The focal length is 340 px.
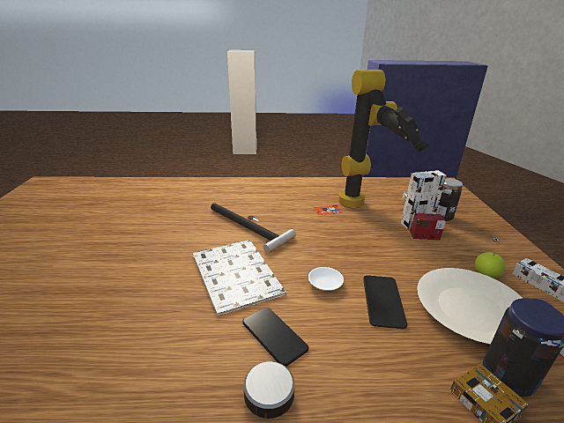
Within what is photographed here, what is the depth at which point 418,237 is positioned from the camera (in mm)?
1013

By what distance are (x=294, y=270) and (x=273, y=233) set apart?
14.5 cm

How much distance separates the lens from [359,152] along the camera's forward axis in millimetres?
1097

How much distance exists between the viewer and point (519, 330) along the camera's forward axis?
54.1 centimetres

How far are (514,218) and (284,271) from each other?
222.5 centimetres

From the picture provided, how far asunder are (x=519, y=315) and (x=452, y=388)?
0.547 ft

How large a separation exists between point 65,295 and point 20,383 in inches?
8.77

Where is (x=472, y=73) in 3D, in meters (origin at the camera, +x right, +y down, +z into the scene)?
(1.025, -0.741, 1.836)

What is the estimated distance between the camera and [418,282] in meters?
0.844

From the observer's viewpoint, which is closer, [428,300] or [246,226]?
[428,300]

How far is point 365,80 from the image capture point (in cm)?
97.3

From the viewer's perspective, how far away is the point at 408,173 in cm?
210.4

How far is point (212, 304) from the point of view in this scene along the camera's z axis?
76.6 cm

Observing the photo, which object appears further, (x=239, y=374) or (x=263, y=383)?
(x=239, y=374)

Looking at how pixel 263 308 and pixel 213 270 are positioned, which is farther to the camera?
pixel 213 270

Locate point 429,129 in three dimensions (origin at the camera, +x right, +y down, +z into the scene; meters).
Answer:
(0.854, -0.472, 1.977)

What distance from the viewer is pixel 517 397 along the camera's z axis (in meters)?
0.554
